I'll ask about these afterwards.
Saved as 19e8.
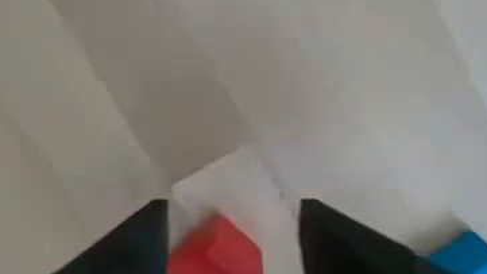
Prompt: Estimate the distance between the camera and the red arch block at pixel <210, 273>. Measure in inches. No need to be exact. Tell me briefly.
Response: Estimated at 8 inches.

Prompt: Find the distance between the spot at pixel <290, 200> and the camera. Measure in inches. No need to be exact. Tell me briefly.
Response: It's 9 inches away.

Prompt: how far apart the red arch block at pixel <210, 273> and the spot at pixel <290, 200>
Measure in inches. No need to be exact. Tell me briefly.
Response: They're about 2 inches apart.

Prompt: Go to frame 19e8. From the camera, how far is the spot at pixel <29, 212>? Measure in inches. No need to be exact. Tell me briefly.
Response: About 9 inches from the camera.

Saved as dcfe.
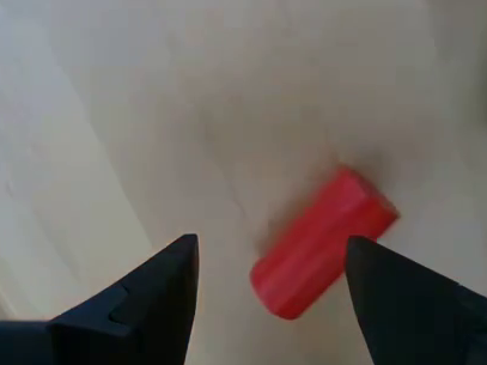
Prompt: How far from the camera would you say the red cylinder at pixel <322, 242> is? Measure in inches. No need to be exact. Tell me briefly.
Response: The red cylinder at pixel <322, 242> sits about 6 inches away.

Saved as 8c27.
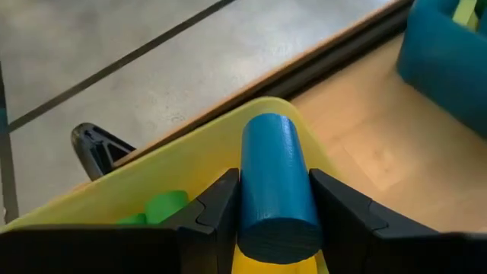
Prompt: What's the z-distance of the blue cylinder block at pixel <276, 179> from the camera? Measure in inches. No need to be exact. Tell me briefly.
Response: 3 inches.

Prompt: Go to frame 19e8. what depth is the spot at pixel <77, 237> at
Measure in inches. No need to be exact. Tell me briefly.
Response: Close to 9 inches.

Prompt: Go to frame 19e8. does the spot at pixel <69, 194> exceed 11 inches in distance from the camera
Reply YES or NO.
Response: NO

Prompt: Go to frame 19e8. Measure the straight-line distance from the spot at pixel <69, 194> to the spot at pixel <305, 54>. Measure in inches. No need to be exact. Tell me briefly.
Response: They're about 5 inches apart.

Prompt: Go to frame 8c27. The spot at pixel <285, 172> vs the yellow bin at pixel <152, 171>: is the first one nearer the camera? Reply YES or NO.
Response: YES

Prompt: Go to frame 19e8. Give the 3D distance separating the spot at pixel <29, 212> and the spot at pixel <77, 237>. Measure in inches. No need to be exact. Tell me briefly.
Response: About 1 inch, straight-line.

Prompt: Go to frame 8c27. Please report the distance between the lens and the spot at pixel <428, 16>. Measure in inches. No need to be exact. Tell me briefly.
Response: It's roughly 6 inches from the lens.

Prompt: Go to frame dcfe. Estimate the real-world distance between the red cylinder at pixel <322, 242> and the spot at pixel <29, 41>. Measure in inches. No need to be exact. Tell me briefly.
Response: Roughly 6 inches in a straight line.

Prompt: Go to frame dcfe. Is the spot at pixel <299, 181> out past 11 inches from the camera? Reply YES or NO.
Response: NO

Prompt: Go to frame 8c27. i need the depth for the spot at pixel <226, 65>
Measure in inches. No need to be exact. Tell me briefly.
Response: Around 52 inches.

